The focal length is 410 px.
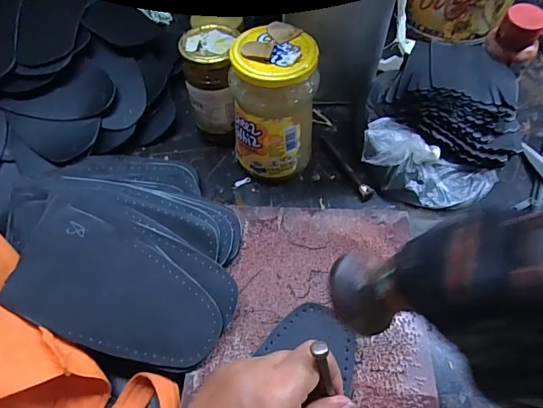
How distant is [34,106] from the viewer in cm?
44.7

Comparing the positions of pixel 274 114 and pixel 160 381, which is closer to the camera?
pixel 160 381

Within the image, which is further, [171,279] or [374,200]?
[374,200]

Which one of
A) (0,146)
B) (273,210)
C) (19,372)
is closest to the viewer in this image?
(19,372)

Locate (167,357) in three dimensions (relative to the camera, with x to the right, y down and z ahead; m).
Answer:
(-0.077, 0.113, 0.306)

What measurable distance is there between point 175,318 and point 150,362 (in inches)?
1.39

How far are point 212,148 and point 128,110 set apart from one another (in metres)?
0.10

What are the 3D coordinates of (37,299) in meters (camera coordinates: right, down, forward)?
(-0.173, 0.071, 0.307)

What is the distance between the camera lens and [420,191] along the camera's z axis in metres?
0.39

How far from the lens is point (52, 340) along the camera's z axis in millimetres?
301

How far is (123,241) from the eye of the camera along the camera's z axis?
33.2cm

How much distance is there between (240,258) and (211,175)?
11.6 cm

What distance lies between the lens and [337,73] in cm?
46.4

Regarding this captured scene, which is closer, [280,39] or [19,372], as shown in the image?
[19,372]

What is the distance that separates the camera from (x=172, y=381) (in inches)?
12.14

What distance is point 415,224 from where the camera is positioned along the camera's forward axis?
1.306 feet

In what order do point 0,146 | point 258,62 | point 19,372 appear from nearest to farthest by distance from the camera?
point 19,372 → point 258,62 → point 0,146

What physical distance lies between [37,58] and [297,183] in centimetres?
31.3

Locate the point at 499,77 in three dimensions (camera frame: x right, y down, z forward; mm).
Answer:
(224, -124, 407)

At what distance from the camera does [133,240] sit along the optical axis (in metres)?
0.33

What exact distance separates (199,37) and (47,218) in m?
0.20

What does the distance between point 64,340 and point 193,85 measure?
248 mm

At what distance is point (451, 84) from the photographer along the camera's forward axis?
388 mm
